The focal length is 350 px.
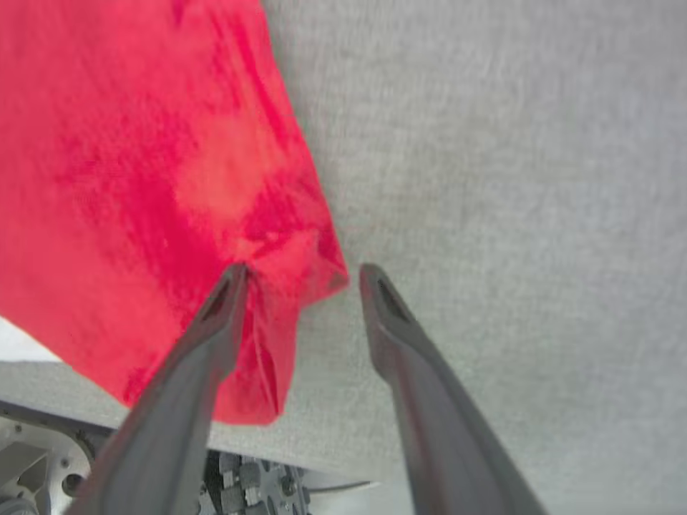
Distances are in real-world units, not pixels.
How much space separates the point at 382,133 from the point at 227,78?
0.059 meters

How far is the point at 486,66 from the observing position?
0.134 meters

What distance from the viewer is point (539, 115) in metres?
0.137

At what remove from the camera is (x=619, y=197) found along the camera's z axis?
5.63 inches

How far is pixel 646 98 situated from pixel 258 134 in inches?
5.81

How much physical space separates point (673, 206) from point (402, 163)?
0.108 metres

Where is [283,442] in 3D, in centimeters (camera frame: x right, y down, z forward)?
(-2.5, 7.8, 14.5)

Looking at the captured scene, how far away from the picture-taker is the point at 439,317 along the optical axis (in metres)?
0.142

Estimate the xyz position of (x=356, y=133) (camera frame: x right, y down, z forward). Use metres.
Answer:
(0.005, -0.046, 0.132)

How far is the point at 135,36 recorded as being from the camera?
111 millimetres

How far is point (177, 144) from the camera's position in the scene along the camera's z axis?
0.383ft

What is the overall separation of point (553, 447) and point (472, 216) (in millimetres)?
102

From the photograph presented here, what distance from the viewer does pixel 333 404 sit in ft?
0.473

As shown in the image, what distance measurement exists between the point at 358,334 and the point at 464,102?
3.79 inches

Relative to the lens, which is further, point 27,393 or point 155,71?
point 27,393

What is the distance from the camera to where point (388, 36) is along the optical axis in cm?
13.0

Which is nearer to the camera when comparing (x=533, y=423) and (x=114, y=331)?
(x=114, y=331)

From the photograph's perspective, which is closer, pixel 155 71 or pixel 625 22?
pixel 155 71

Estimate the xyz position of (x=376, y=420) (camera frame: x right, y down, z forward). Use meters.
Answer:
(0.013, 0.067, 0.146)

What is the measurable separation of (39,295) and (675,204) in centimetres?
25.0

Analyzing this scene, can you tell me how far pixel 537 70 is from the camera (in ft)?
0.446
